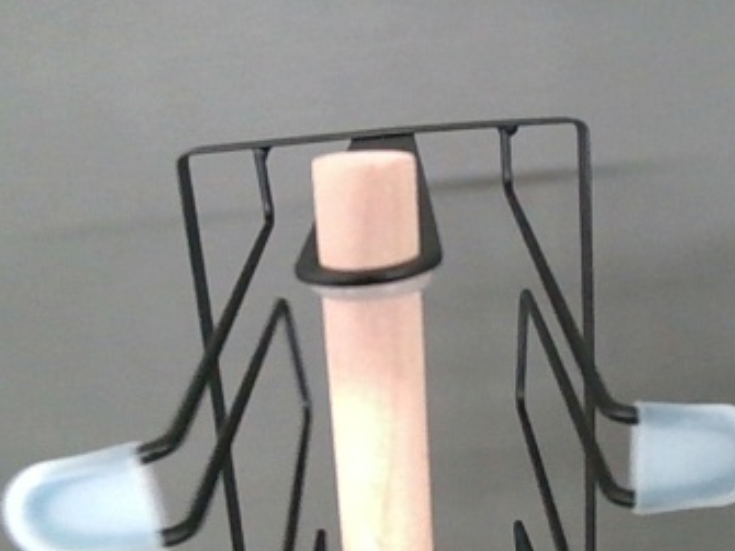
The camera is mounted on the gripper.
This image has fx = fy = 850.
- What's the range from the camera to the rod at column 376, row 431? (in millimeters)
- 117 mm
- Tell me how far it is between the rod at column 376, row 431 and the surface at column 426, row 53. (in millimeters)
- 341 mm
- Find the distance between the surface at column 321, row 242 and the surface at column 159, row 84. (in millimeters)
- 357 mm
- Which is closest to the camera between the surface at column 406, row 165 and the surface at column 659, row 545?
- The surface at column 406, row 165
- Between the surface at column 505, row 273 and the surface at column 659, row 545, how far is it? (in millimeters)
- 186 mm
